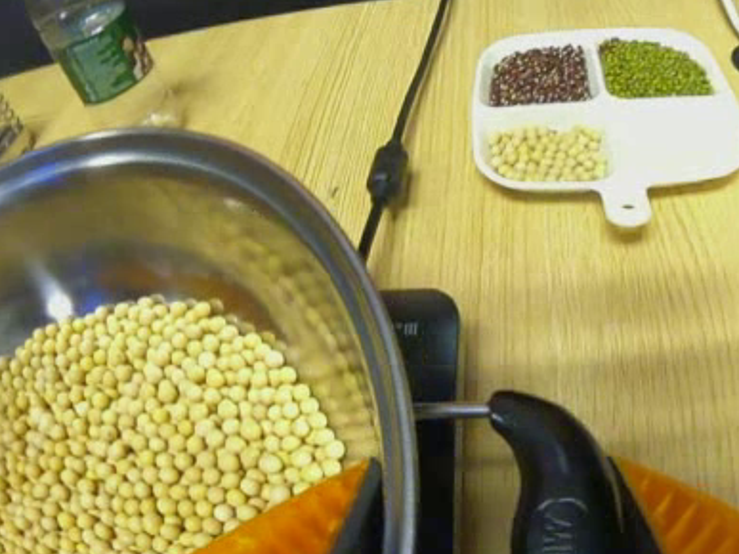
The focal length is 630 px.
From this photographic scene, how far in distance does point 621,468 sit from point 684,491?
19 millimetres

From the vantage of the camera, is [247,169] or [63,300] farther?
[63,300]

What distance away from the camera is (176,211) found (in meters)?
0.21

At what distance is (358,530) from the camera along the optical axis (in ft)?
0.37

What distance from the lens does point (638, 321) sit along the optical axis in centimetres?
25.9

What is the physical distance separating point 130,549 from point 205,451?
0.05 m

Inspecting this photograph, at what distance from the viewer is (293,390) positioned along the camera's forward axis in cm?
19.7

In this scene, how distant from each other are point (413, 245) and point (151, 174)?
0.513 ft

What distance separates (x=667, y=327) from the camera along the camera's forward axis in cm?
25.3

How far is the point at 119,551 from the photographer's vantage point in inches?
7.08

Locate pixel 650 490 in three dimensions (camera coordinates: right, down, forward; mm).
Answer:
(60, 56, 120)

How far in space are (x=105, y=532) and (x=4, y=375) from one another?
9.5 centimetres

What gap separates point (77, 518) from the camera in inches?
7.47

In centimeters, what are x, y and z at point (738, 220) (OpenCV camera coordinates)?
(18.9, -3.0, 27.4)

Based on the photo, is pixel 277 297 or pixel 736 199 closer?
pixel 277 297

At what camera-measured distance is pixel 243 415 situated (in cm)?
19.8

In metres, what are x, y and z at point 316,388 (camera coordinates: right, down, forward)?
(-0.018, 0.040, 0.192)

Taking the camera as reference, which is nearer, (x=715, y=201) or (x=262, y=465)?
(x=262, y=465)

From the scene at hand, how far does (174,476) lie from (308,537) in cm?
9.8

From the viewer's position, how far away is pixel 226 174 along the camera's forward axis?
182 mm

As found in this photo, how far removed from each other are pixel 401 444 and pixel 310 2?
1.778 feet
